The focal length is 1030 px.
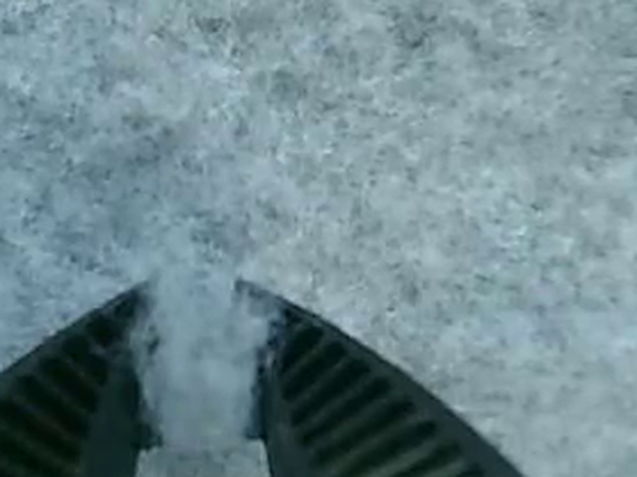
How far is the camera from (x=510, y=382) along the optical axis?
0.440ft

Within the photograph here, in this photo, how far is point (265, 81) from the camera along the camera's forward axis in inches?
5.16

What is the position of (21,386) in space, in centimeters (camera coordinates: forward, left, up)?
(10.8, 3.1, -1.6)

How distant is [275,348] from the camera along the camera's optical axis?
0.123 metres

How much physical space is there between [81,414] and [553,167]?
66mm

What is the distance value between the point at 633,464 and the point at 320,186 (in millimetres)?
52

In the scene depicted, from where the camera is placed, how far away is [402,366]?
0.134 m

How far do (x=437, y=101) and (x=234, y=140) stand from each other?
0.026 meters

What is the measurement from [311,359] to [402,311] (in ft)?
0.065

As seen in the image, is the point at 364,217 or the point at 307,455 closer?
the point at 307,455

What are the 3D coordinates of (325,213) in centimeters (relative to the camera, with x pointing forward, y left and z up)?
(13.2, -0.1, 0.3)

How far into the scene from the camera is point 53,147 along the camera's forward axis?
0.130 meters

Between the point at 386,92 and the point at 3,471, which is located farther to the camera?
the point at 386,92

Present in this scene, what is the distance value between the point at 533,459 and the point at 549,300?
2.0 centimetres

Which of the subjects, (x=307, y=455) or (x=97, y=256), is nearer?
(x=307, y=455)

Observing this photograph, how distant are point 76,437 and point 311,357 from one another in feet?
0.091

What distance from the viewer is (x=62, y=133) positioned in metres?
0.130

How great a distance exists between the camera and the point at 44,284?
5.16 inches

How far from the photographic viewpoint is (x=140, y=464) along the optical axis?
5.23 inches

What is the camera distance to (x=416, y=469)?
0.098 metres

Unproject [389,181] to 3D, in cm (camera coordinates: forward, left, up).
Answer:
(13.2, -0.9, 0.7)
